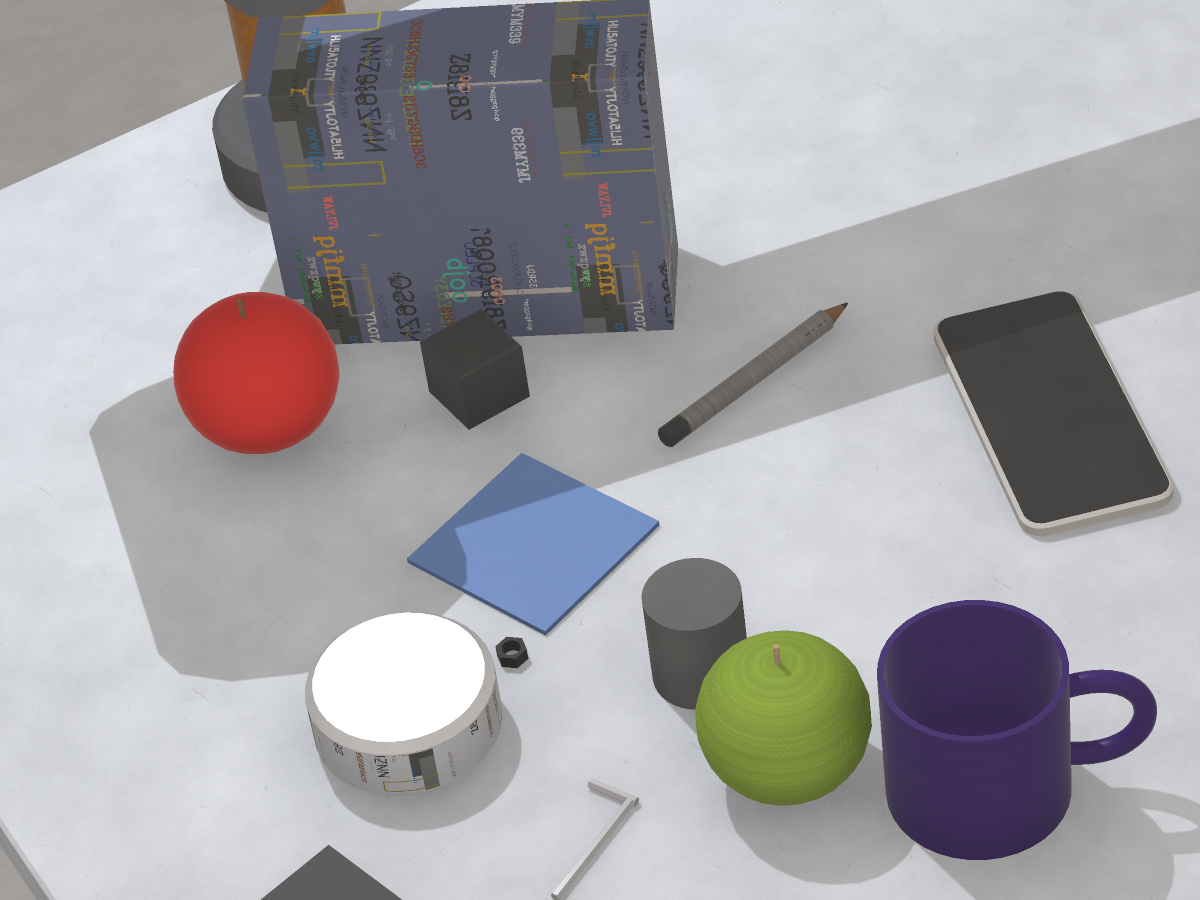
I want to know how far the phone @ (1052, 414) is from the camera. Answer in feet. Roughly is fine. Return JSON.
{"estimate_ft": 6}
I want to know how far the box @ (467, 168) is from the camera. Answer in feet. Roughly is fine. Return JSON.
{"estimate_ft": 6}
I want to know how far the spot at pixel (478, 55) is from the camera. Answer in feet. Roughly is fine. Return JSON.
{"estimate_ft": 6}
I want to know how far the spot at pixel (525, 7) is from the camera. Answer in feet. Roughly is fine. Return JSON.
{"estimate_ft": 6}
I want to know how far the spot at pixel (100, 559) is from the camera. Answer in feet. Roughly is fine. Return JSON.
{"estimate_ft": 6}
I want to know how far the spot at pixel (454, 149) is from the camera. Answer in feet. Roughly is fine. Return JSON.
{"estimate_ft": 6}
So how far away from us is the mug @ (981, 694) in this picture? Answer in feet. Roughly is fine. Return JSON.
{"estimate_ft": 5}
